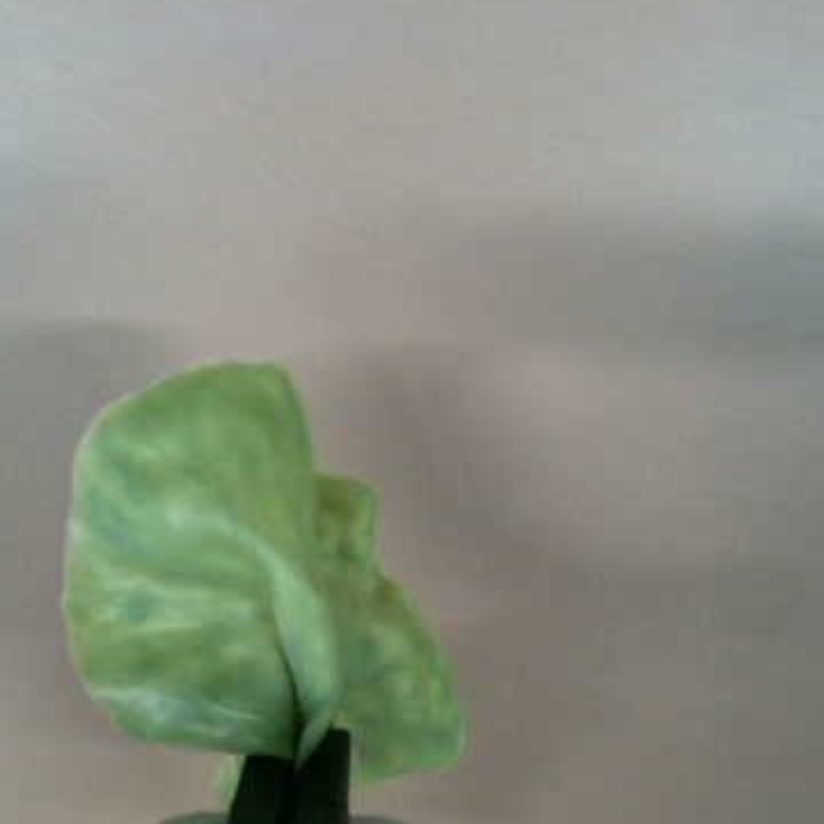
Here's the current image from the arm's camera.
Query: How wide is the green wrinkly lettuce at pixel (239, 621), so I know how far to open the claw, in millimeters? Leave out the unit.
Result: 57
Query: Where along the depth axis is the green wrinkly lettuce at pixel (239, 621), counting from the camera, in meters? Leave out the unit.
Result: 0.148
